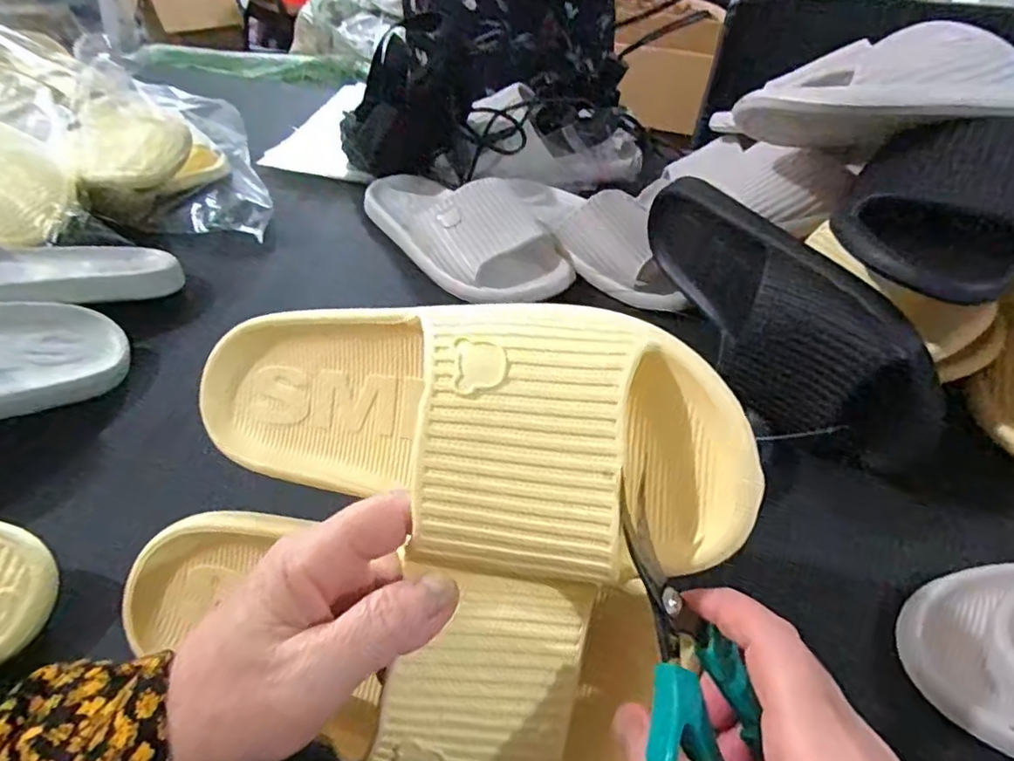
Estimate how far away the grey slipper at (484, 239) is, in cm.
59.1
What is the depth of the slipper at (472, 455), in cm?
24.9
